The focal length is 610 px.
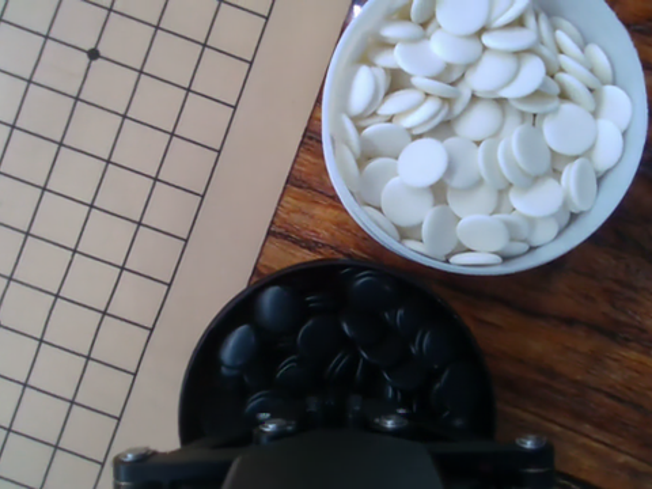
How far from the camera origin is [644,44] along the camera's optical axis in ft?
0.95

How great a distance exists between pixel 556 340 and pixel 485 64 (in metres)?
0.14

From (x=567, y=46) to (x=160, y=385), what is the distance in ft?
0.77

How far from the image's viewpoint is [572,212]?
0.26 meters

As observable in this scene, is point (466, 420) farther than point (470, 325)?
No

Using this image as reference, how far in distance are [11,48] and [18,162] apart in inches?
2.10

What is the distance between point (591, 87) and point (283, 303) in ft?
0.50

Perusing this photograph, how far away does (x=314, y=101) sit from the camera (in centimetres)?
29.1

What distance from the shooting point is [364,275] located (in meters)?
0.25

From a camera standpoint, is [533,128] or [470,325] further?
[470,325]

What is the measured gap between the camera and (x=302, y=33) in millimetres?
290

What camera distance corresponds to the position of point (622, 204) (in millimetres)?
290

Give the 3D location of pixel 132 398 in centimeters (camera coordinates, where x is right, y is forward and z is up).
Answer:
(-9.1, 29.3, -7.2)

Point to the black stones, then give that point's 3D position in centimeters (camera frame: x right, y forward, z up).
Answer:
[341, 347], at (0.6, 25.3, -4.2)

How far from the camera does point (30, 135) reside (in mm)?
292

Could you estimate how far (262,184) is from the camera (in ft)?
0.96

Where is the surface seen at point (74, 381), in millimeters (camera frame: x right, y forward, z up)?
(-118, 293, -64)

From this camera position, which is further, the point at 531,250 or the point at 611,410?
the point at 611,410
